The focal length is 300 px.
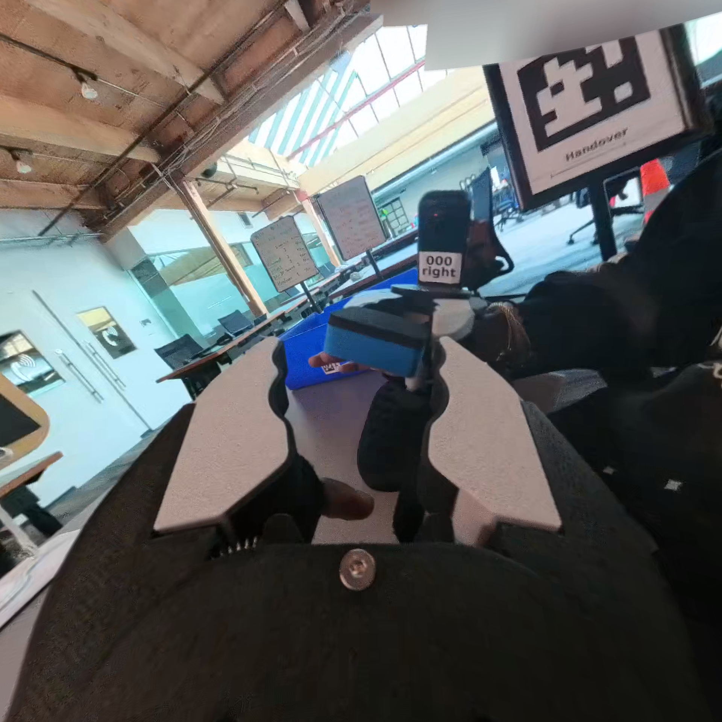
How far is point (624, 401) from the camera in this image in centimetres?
21.4

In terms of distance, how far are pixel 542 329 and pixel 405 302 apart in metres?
0.159

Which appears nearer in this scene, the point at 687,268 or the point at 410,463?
the point at 410,463

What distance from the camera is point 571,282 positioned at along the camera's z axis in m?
0.324

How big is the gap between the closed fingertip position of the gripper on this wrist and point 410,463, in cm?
13.1

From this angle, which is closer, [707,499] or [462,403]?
[462,403]

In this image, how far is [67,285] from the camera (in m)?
4.354

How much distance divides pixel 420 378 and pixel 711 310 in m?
0.249

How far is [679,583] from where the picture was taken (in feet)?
0.433

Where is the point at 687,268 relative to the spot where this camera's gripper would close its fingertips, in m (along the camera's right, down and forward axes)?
(0.278, -0.069, 0.114)

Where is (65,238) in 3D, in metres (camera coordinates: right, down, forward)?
(-4.236, -1.753, 4.339)

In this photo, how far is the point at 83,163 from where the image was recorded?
3.887 m

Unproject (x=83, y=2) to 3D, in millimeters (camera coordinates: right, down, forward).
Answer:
(-2038, -2635, 2223)

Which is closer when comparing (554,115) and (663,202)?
(663,202)

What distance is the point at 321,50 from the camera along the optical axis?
3360 millimetres

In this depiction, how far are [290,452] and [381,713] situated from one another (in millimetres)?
47

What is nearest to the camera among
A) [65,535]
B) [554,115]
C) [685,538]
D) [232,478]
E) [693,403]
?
[232,478]

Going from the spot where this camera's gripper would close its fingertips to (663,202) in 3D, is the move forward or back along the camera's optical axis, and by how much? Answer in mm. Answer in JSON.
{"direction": "forward", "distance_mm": 134}

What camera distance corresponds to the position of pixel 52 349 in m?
3.944

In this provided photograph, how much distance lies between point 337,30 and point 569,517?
4.786 metres

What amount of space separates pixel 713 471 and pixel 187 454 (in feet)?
0.768

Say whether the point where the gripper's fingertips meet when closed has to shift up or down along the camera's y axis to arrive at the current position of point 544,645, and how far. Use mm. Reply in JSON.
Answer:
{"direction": "down", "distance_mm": 49}

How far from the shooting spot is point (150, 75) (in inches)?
124.63

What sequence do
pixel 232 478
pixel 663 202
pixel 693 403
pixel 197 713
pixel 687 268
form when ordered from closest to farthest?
1. pixel 197 713
2. pixel 232 478
3. pixel 693 403
4. pixel 687 268
5. pixel 663 202

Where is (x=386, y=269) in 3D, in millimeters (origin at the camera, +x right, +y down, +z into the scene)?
(152, -547, 1809)

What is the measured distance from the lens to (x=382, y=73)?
4762 millimetres

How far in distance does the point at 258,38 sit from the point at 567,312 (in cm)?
477.3
